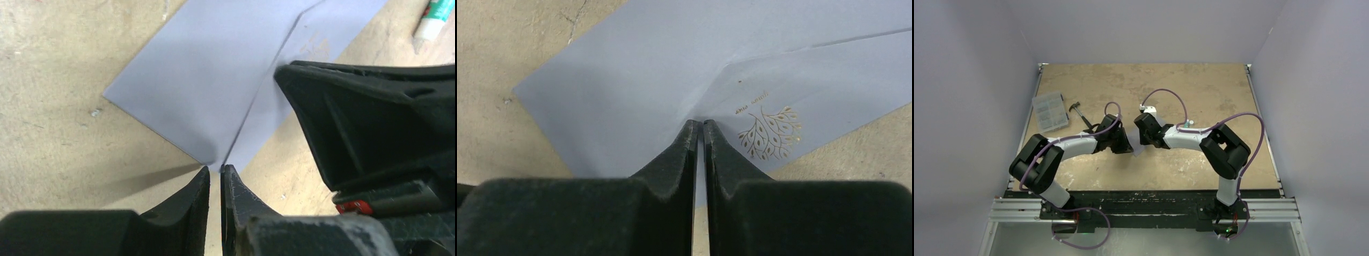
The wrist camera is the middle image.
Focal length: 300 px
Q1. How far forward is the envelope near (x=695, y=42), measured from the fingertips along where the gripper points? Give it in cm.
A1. 3.6 centimetres

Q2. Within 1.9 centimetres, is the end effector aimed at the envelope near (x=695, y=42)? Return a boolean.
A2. false

